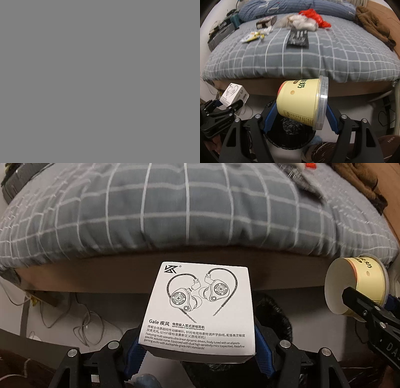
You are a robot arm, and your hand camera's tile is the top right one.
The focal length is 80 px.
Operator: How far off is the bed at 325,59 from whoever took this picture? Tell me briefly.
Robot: Seen from the camera, the bed at 325,59 lies at a depth of 7.6 inches.
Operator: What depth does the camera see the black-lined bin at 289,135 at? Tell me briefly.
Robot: From where the picture was taken, the black-lined bin at 289,135 is about 18.1 inches away.
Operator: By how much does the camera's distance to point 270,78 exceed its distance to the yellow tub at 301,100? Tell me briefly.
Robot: From the viewpoint, point 270,78 is farther than the yellow tub at 301,100 by approximately 6.6 inches.
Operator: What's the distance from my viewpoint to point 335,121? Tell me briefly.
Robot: Point 335,121 has a depth from the camera of 2.6 inches.
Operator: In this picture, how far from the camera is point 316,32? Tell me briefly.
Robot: Relative to the camera, point 316,32 sits at a depth of 9.3 inches.
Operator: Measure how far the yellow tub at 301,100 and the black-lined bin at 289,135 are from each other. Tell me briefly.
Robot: From the yellow tub at 301,100 to the black-lined bin at 289,135 it is 20.8 inches.
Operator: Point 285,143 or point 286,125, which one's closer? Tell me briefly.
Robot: Between point 285,143 and point 286,125, the nearer to the camera turns out to be point 285,143.
